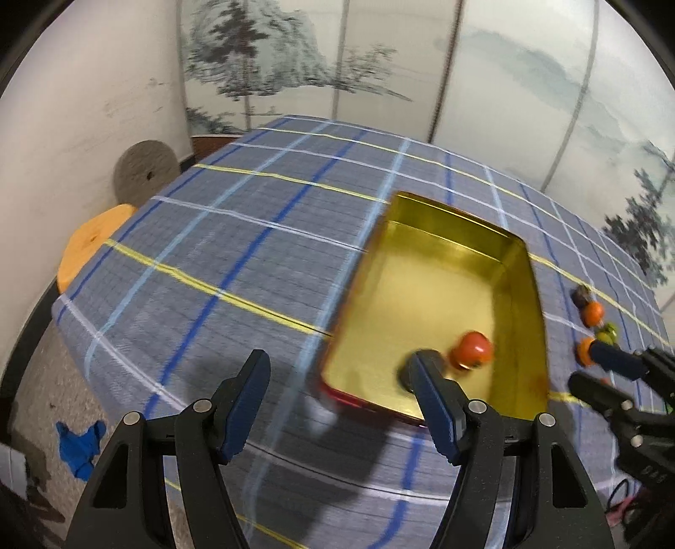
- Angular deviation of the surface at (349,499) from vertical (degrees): 90
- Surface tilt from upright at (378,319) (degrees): 88
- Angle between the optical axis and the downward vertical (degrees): 41
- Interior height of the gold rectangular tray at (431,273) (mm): 45
